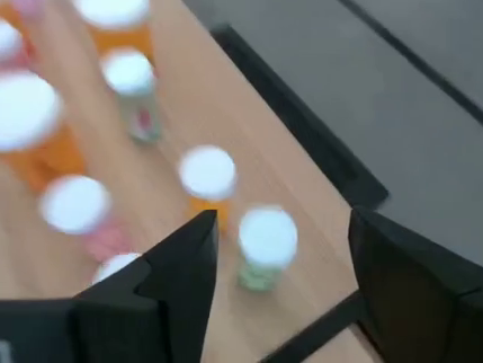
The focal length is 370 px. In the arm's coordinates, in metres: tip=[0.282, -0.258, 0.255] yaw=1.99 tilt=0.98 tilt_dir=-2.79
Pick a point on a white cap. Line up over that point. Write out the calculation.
White cap: pixel (6, 114)
Spot straight below the gripper: (252, 309)
Offset right in the picture ~ -0.128 m
Offset up in the picture ~ 0.072 m
Picture right, in the arm's axes = (cos(yaw), sin(yaw)) = (cos(1.99), sin(1.99)) = (-0.407, 0.913)
Picture up, in the arm's axes = (-sin(yaw), cos(yaw)) = (-0.913, -0.407)
Move = offset right * picture right + offset up * picture up = -0.128 * (-0.407, 0.913) + 0.072 * (-0.913, -0.407) = (-0.014, -0.146) m
Target = tip + move = (0.282, -0.258) + (-0.014, -0.146) = (0.268, -0.404) m
Length of the move = sqrt((-0.014)**2 + (-0.146)**2) = 0.147 m
Lined up already (within 0.02 m)? 0.147 >= 0.02, so no
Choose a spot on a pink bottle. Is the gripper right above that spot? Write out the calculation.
Pink bottle: pixel (77, 203)
Spot straight below the gripper: (252, 309)
Offset right in the picture ~ -0.083 m
Offset up in the picture ~ 0.028 m
Picture right, in the arm's axes = (cos(yaw), sin(yaw)) = (cos(1.99), sin(1.99)) = (-0.407, 0.913)
Picture up, in the arm's axes = (-sin(yaw), cos(yaw)) = (-0.913, -0.407)
Move = offset right * picture right + offset up * picture up = -0.083 * (-0.407, 0.913) + 0.028 * (-0.913, -0.407) = (0.008, -0.087) m
Target = tip + move = (0.282, -0.258) + (0.008, -0.087) = (0.290, -0.345) m
Length of the move = sqrt(0.008**2 + (-0.087)**2) = 0.087 m
Lined up (within 0.02 m)? 0.087 >= 0.02, so no
